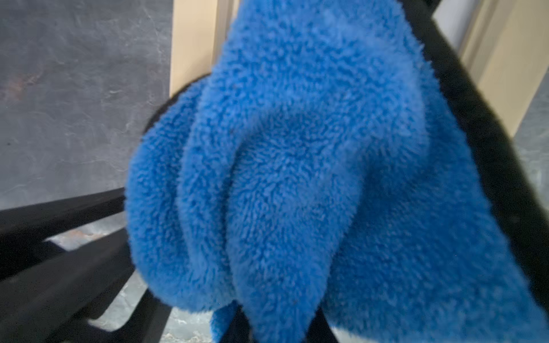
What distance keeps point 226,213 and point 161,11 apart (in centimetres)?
10.6

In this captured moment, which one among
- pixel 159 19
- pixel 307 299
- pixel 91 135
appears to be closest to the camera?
pixel 307 299

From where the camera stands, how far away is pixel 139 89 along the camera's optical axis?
0.111 metres

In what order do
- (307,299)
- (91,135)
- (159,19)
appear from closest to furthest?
(307,299) → (159,19) → (91,135)

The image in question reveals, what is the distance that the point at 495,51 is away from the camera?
7.9 centimetres

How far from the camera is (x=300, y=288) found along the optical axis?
61 millimetres

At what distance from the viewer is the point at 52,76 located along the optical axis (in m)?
0.117

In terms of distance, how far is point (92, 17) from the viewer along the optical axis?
105mm

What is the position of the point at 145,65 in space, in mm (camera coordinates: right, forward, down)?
(-72, 107, -54)

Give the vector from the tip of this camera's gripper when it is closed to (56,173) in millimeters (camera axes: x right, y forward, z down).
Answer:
(-156, 39, -49)

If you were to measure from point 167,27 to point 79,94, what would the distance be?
0.070 metres

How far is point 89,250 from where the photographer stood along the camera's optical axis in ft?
0.234

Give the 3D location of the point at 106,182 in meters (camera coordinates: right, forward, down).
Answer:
(-0.112, 0.129, 0.008)

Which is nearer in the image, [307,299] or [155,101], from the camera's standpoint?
[307,299]

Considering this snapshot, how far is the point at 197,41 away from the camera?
0.263ft

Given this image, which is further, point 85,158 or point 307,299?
point 85,158

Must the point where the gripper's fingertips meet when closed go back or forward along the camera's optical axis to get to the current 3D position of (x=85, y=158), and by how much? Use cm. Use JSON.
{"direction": "forward", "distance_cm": 3.3}

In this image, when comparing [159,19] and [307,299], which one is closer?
[307,299]

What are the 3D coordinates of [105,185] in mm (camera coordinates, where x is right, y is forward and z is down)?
(-114, 130, 10)

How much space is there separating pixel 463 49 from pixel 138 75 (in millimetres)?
163

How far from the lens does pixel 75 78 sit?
0.378 feet

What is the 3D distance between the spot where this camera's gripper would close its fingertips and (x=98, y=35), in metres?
0.160

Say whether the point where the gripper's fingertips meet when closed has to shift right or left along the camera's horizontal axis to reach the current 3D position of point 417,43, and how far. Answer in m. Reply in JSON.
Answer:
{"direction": "right", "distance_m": 0.042}

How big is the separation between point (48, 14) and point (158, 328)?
16.6 centimetres

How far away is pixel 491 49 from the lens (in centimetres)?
8.0
